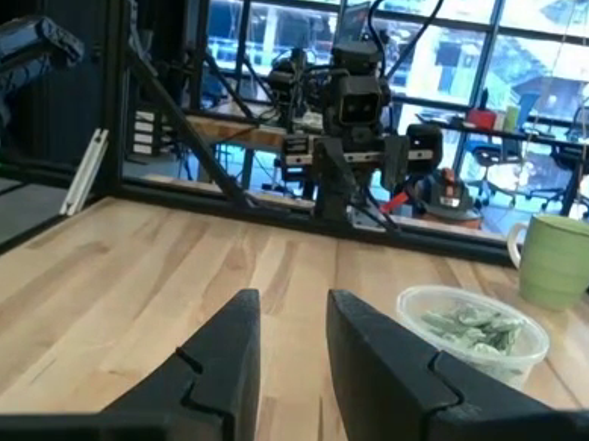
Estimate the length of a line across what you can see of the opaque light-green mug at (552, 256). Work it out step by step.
Actual span ≈ 11.2 cm
Edges: (537, 304), (566, 218)
Apparent span = √((566 − 537)² + (304 − 218)²) = 91 px
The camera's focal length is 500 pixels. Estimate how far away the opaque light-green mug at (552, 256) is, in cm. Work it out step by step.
Distance = focal length × actual span ÷ apparent span = 500 × 11.2 ÷ 91 = 61.5 cm
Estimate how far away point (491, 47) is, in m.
4.264
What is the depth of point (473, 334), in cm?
36.2
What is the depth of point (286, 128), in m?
1.706
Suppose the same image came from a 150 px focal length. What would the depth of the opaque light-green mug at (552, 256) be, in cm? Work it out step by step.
Distance = focal length × actual span ÷ apparent span = 150 × 11.2 ÷ 91 = 18.5 cm
